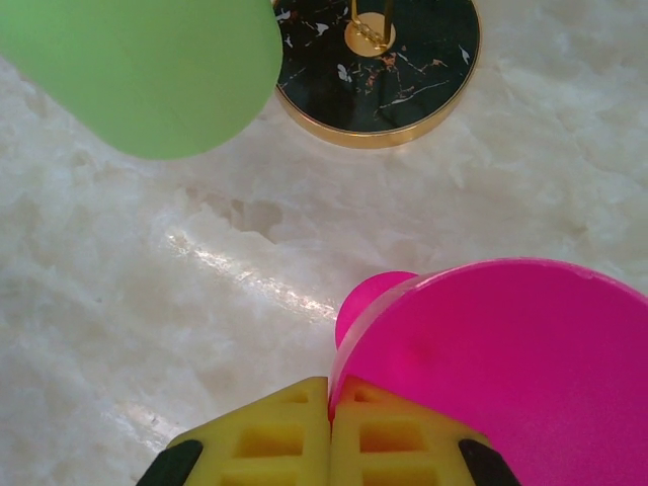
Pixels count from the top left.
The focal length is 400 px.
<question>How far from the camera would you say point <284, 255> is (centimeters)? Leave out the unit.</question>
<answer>27.9</answer>
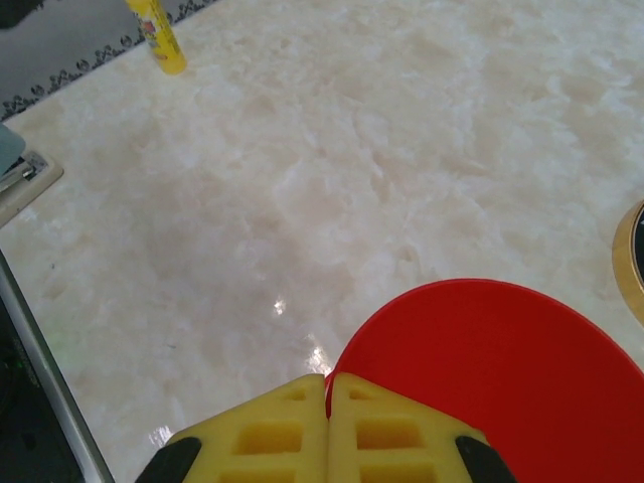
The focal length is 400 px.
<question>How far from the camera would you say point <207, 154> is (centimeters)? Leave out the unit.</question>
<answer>36.6</answer>
